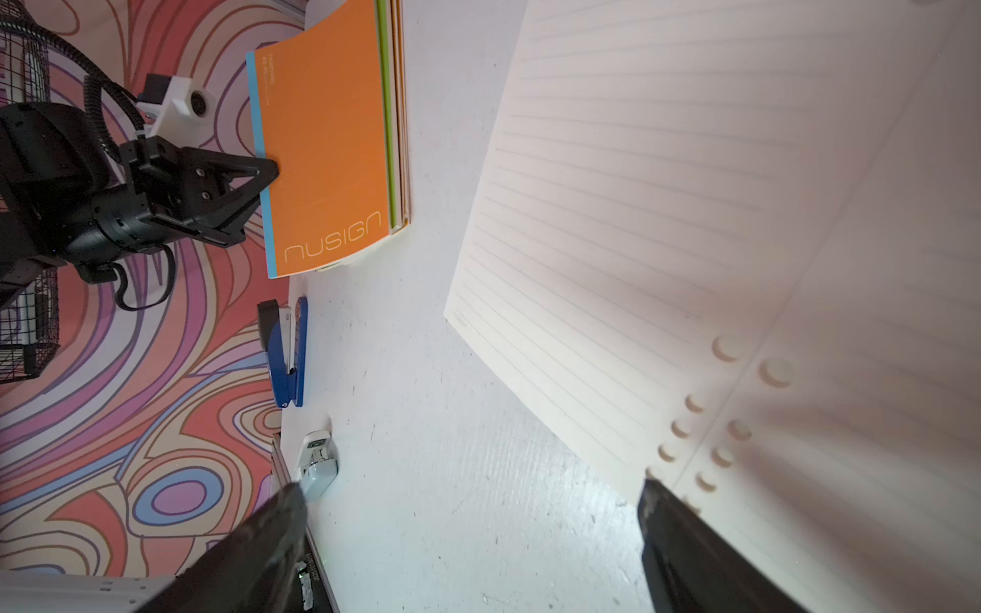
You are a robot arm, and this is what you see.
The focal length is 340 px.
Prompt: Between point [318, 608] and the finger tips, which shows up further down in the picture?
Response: point [318, 608]

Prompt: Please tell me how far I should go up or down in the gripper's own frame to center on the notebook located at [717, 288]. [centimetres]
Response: 4.3 centimetres up

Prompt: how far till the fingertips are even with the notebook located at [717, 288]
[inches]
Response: 1.6 inches

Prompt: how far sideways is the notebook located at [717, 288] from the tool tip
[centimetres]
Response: 7.7 centimetres to the right

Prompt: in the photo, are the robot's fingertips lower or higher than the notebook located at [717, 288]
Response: lower

